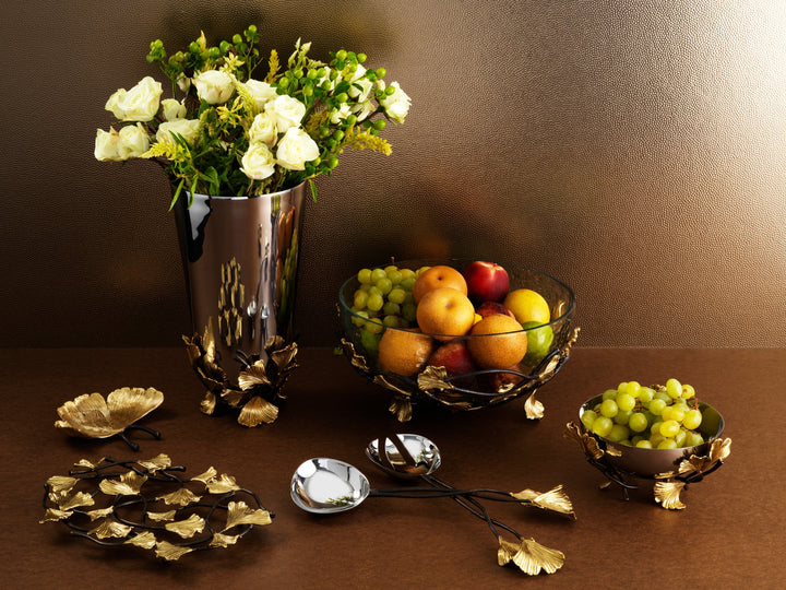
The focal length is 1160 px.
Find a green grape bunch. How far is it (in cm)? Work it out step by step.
Position in the image: (647, 415)
Endpoints: (581, 415), (704, 417)
Apparent span = sqrt((704 - 581)^2 + (417 - 415)^2) = 123 px
Real span: about 13.9 cm
Distance from the camera = focal length * real span / apparent span = 1160 * 13.9 / 123 = 131.1 cm
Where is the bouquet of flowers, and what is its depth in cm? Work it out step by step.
Position in the image: (250, 117)
Endpoints: (97, 132), (409, 104)
Apparent span = sqrt((409 - 97)^2 + (132 - 104)^2) = 313 px
Real span: about 36.1 cm
Distance from the camera = focal length * real span / apparent span = 1160 * 36.1 / 313 = 133.8 cm
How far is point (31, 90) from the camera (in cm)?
152.4
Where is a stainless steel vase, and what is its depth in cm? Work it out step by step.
Position in the image: (242, 296)
Endpoints: (240, 198), (242, 423)
Apparent span = sqrt((242 - 240)^2 + (423 - 198)^2) = 225 px
Real span: about 27.7 cm
Distance from the camera = focal length * real span / apparent span = 1160 * 27.7 / 225 = 142.8 cm
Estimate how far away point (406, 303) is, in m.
1.463
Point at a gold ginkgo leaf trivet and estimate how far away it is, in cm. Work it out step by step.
Position in the image: (153, 507)
Endpoints: (44, 496), (271, 518)
Apparent span = sqrt((271 - 44)^2 + (518 - 496)^2) = 228 px
Real span: about 24.8 cm
Distance from the camera = focal length * real span / apparent span = 1160 * 24.8 / 228 = 126.2 cm
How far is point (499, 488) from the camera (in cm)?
131.4
